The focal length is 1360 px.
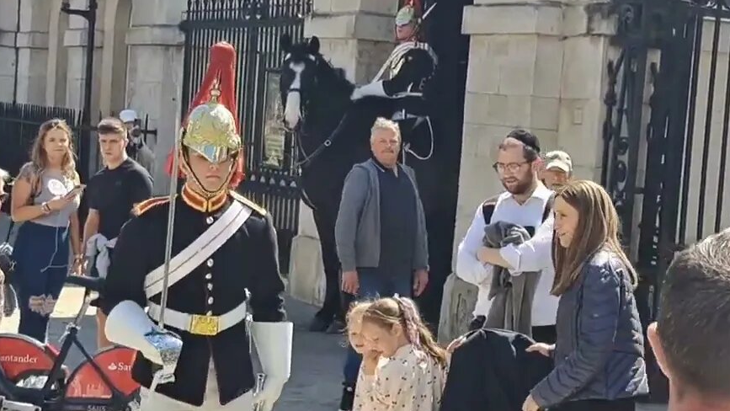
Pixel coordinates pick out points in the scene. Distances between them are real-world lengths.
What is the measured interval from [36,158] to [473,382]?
417 centimetres

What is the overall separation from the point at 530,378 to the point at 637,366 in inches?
16.3

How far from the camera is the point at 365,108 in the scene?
34.9 feet

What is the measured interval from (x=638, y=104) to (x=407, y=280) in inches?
78.1

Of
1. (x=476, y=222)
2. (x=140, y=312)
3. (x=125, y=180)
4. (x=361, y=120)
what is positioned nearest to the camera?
(x=140, y=312)

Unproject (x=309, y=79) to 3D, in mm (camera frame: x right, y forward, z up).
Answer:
(-429, 10525, 972)

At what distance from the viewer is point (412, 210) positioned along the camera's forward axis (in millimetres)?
8046

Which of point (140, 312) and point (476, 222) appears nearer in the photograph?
point (140, 312)

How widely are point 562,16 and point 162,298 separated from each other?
17.7 ft

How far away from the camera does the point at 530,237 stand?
5.97m

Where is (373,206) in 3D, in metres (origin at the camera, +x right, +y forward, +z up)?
(0.05, 7.90, -0.01)

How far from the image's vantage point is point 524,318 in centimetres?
573

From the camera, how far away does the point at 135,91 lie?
1674 centimetres

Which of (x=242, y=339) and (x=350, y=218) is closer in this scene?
(x=242, y=339)

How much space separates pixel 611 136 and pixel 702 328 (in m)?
7.09

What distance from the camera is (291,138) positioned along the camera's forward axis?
1256 cm

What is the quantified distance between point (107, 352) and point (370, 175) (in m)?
2.07

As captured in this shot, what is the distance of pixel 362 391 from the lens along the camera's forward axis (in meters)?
5.06

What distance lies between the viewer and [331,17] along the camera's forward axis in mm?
11939

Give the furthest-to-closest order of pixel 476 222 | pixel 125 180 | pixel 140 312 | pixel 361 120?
pixel 361 120, pixel 125 180, pixel 476 222, pixel 140 312

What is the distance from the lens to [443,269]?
10.8 m

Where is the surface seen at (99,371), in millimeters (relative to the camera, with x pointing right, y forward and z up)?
(-1264, 6504, -793)

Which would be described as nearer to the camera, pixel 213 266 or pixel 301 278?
pixel 213 266
